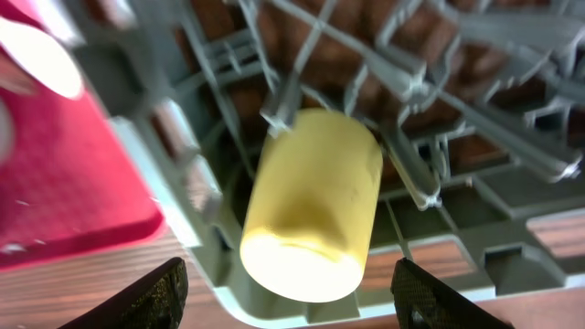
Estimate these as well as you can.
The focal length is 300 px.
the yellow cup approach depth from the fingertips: 1.7 in
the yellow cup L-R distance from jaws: right 0.4 in
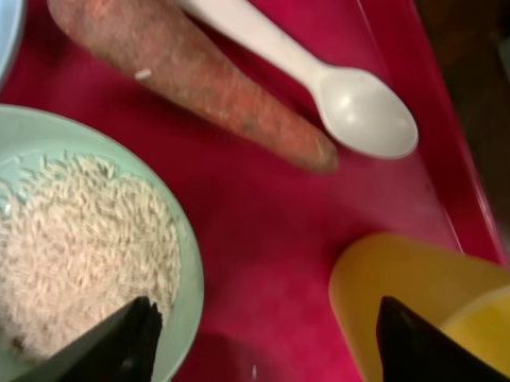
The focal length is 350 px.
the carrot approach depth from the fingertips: 2.4 in
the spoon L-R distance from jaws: right 1.6 in
